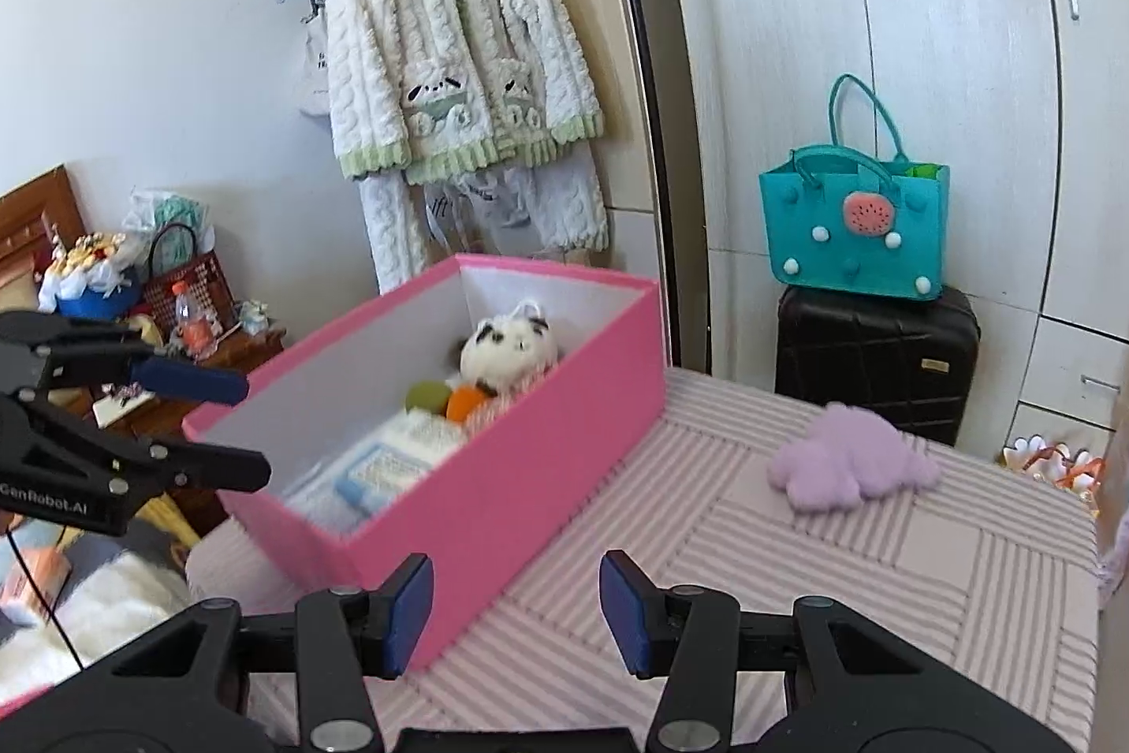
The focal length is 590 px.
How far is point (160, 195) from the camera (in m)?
1.18
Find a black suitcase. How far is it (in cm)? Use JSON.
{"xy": [899, 359], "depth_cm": 78.3}
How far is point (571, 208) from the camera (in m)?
1.33
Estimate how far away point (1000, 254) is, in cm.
73.5
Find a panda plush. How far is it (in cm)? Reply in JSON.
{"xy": [510, 348], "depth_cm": 44.4}
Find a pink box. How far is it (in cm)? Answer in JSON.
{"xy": [492, 505], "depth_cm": 31.2}
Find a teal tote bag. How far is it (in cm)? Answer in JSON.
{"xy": [856, 224], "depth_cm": 74.1}
